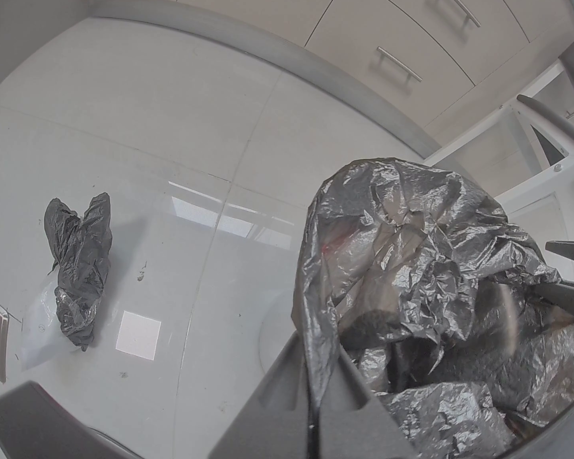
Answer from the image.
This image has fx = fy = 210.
(1) is point x=220, y=247 nearer to camera compared to point x=373, y=46
Reply YES or NO.
Solution: YES
(2) Can you tell how far point x=196, y=333 is from the camera? Use m.
Solution: 0.249 meters
(3) I need to know: is point x=234, y=317 nearer the camera than point x=250, y=115 is? Reply YES or NO.
Solution: YES
(4) Point x=200, y=173 closer than 0.19 meters to the lens? Reply YES or NO.
Solution: NO
(5) What's the range from the camera to point x=260, y=294? Use m.
Solution: 0.302 meters
